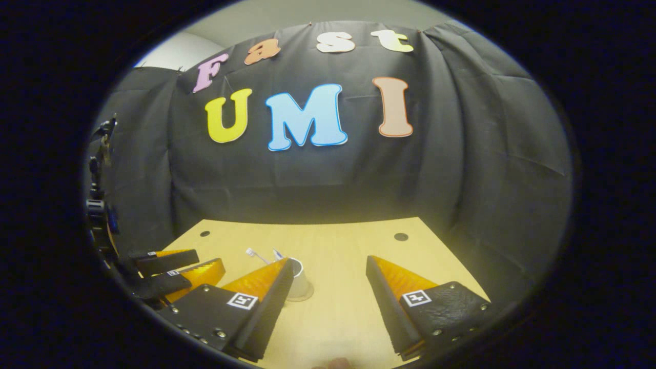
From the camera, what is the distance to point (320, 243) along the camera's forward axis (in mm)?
552

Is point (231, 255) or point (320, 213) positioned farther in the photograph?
point (320, 213)

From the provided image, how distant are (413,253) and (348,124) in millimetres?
587

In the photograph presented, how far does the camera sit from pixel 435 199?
0.638 meters

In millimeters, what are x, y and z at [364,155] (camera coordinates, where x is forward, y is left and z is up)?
(641, -144, 154)

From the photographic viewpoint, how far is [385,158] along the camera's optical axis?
635 mm

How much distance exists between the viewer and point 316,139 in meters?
0.657

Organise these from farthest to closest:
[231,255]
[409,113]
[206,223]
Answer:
[206,223] > [409,113] > [231,255]

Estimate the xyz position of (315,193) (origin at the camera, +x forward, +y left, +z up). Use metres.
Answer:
(0.725, 0.059, -0.021)

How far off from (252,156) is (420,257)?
84.1cm

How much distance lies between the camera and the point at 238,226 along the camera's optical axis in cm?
68.4

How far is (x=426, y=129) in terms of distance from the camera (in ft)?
1.882

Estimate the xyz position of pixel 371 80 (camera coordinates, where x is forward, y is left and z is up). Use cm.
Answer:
(56.0, -18.6, 54.0)

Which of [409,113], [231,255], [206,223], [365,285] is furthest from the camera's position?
[206,223]

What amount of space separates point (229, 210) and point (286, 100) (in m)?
0.718

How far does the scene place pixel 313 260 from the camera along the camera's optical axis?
0.461m

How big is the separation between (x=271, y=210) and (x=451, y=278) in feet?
2.640

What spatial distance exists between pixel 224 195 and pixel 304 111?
644 millimetres

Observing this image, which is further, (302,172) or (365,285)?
(302,172)

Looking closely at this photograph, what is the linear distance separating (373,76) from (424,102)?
26.1 cm

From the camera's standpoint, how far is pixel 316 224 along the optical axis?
0.698 m

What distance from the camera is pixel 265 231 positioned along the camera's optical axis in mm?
649

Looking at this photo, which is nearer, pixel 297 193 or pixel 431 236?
pixel 431 236
